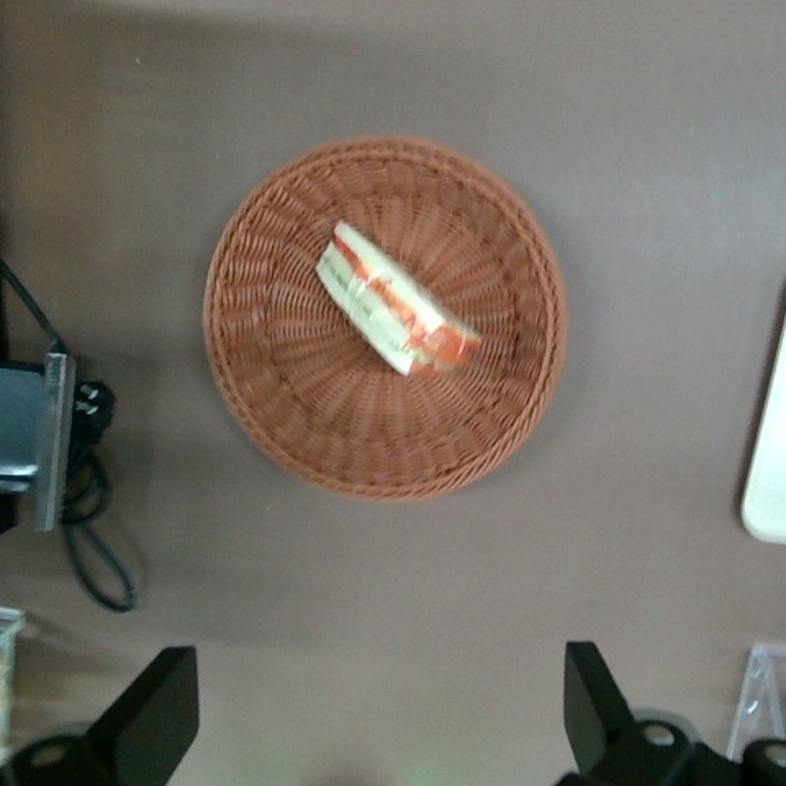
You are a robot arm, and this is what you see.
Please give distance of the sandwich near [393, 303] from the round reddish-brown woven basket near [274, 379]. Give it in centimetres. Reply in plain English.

Roughly 16.2 cm.

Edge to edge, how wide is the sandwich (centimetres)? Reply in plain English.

The sandwich: about 5.5 cm.

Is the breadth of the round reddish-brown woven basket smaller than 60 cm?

yes

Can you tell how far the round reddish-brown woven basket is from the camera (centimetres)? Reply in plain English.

The depth is 55.8 cm.

